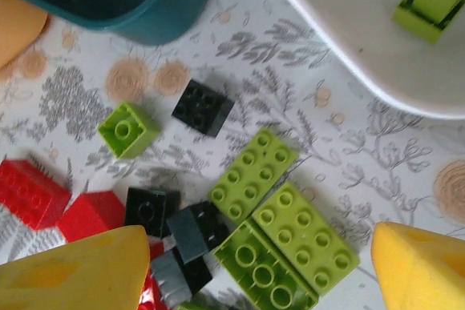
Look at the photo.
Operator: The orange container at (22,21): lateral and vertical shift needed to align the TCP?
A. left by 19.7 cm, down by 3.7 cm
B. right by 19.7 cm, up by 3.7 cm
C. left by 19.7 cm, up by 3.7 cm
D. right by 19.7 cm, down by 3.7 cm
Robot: C
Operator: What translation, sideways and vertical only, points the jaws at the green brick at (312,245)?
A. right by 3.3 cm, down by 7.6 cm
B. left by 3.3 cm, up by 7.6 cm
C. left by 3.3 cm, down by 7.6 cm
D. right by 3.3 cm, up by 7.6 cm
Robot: A
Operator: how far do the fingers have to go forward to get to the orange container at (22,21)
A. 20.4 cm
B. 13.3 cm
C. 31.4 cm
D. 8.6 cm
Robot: A
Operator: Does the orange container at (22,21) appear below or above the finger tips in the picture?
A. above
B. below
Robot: A
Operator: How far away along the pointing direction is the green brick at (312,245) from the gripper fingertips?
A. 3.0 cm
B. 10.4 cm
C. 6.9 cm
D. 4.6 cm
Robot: C
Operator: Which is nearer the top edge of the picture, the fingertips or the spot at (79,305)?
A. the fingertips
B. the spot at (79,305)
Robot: A
